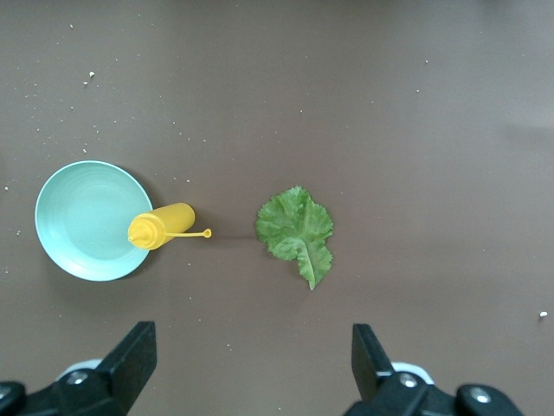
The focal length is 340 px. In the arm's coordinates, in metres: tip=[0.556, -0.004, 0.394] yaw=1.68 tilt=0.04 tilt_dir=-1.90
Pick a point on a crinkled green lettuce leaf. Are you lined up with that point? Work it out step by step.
Crinkled green lettuce leaf: at (297, 231)
Spot straight below the gripper: (279, 222)
Gap right in the image ≈ 0.030 m
Gap up in the image ≈ -0.015 m
Image right, in the arm's axes = (cos(yaw), sin(yaw)) = (cos(1.68), sin(1.68)) = (-0.109, 0.994)
Image up, in the arm's axes = (-sin(yaw), cos(yaw)) = (-0.994, -0.109)
Move = gap right × image right + gap up × image up = 0.030 × (-0.109, 0.994) + (-0.015) × (-0.994, -0.109) = (0.012, 0.031) m
New position = tip + move = (0.556, -0.004) + (0.012, 0.031) = (0.568, 0.027) m
Length of the move = √(0.012² + 0.031²) = 0.033 m
Lined up (within 0.02 m)? 0.033 ≥ 0.02, so no
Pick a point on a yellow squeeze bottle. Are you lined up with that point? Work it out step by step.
Yellow squeeze bottle: at (160, 225)
Spot straight below the gripper: (279, 222)
Gap right in the image ≈ -0.142 m
Gap up in the image ≈ 0.017 m
Image right, in the arm's axes = (cos(yaw), sin(yaw)) = (cos(1.68), sin(1.68)) = (-0.109, 0.994)
Image up, in the arm's axes = (-sin(yaw), cos(yaw)) = (-0.994, -0.109)
Move = gap right × image right + gap up × image up = -0.142 × (-0.109, 0.994) + 0.017 × (-0.994, -0.109) = (-0.001, -0.143) m
New position = tip + move = (0.556, -0.004) + (-0.001, -0.143) = (0.555, -0.147) m
Length of the move = √((-0.001)² + (-0.143)²) = 0.143 m
Lined up (within 0.02 m)? 0.143 ≥ 0.02, so no
